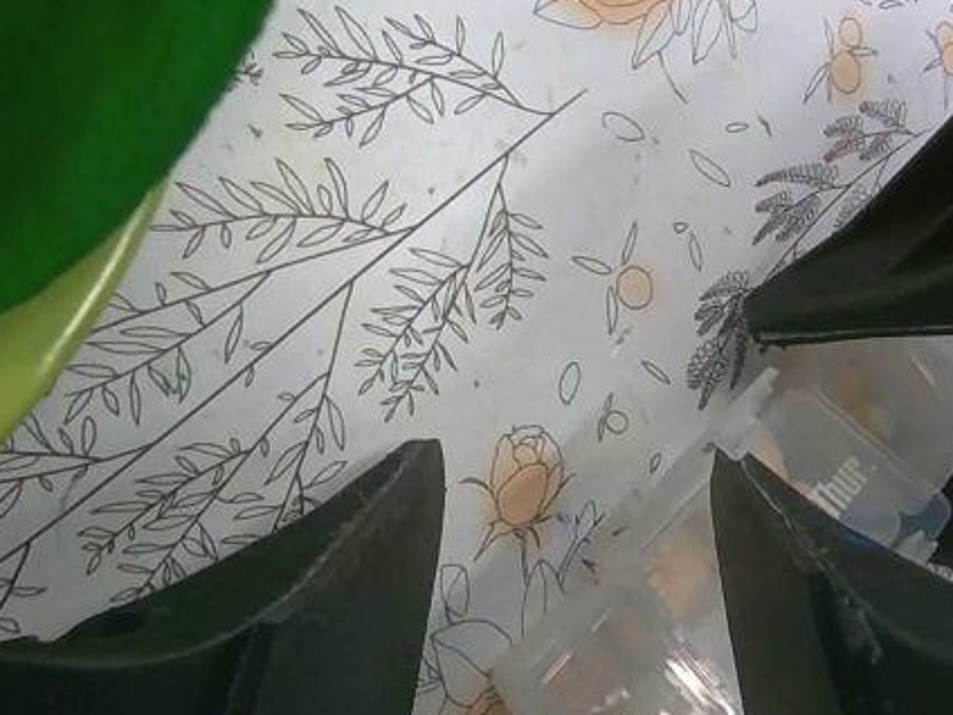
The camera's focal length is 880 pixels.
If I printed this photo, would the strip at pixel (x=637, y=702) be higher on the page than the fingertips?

no

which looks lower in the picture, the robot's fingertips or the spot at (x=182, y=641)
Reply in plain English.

The spot at (x=182, y=641) is lower in the picture.

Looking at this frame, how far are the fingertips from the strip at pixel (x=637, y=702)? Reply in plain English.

approx 4.3 centimeters

